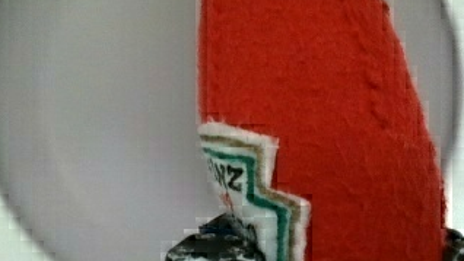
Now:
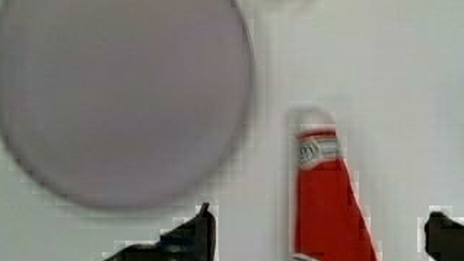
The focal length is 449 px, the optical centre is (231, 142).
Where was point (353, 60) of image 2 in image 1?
out of view
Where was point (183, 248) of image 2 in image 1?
on the gripper
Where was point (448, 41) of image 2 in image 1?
out of view
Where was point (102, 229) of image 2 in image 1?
out of view
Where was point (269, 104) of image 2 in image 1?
out of view
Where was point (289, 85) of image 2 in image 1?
out of view
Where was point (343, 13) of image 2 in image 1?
out of view
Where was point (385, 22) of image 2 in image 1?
out of view
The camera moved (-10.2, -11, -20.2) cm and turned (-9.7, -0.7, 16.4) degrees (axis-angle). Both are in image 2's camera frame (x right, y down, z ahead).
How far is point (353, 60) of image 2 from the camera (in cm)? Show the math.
In image 1: out of view, so can't triangulate
Estimated depth ~ 39.4 cm
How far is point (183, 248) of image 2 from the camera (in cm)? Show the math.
In image 1: it moves with the camera, so can't triangulate
Estimated depth ~ 12.0 cm
